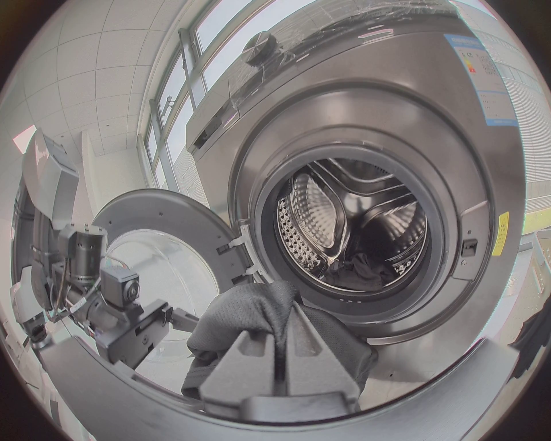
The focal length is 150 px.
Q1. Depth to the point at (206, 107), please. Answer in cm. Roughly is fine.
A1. 25

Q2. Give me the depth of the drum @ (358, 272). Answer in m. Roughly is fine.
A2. 0.30

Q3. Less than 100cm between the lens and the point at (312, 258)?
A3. Yep.

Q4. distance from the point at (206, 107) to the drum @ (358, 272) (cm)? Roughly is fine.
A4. 49

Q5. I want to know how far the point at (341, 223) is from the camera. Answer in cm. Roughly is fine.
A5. 47

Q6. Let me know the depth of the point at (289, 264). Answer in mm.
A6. 357

